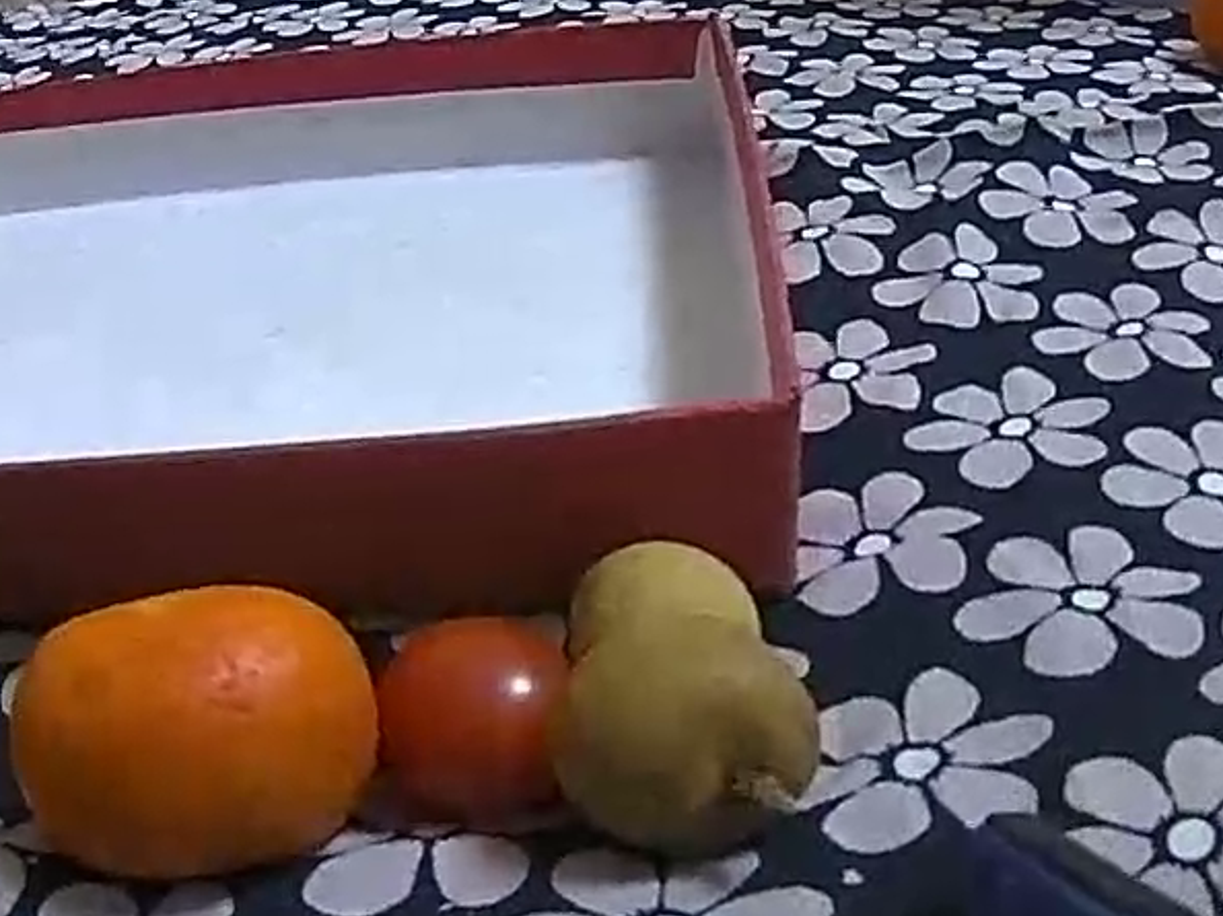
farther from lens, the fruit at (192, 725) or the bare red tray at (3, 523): the bare red tray
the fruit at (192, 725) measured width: 0.045 m
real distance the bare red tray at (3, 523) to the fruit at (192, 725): 0.069 m
